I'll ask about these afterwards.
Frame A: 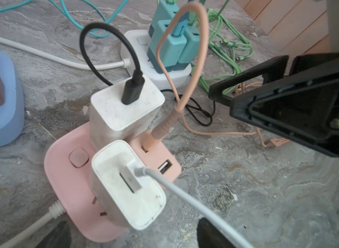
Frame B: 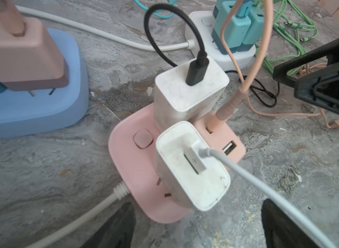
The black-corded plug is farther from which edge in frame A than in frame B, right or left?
right

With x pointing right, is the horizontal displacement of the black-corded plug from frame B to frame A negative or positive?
negative

